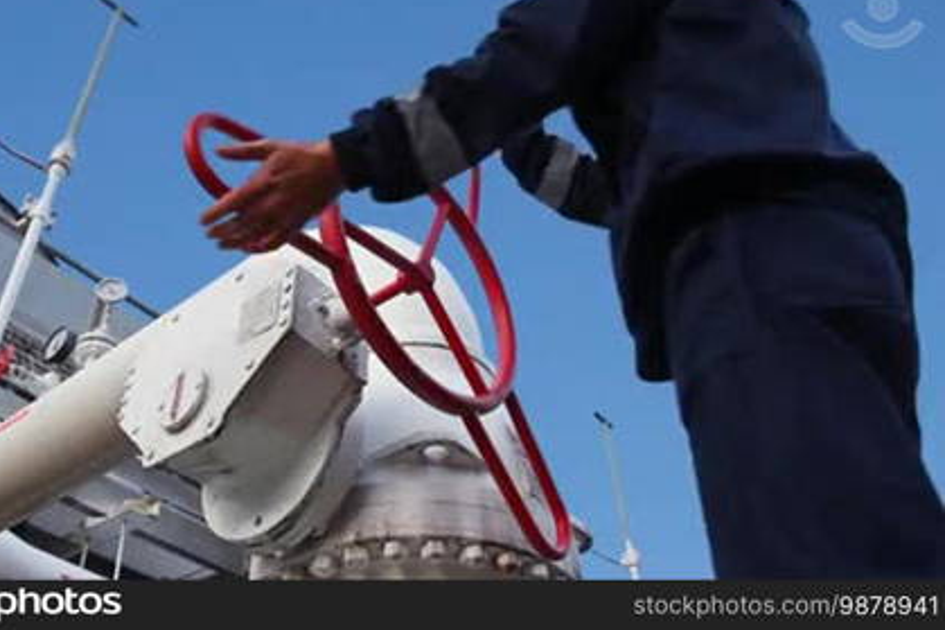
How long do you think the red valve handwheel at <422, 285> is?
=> ~0.70 metres
